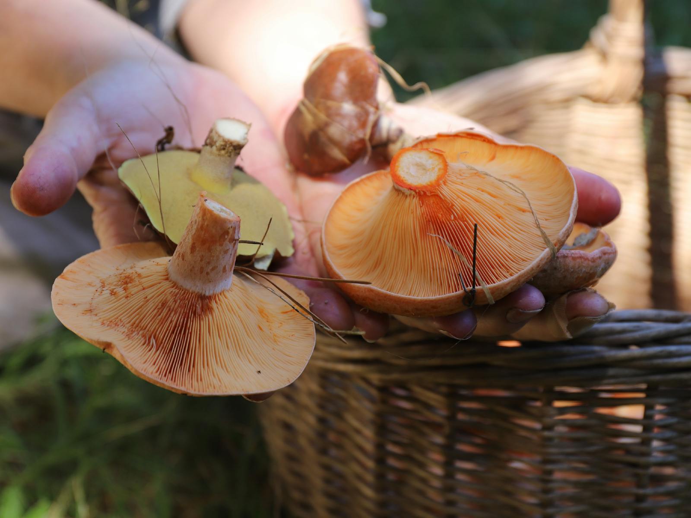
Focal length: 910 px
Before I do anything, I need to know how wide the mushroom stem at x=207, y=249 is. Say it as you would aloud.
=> twenty millimetres
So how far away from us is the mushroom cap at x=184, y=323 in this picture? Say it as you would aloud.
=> three hundred thirteen millimetres
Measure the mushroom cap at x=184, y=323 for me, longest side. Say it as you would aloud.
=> ninety-one millimetres
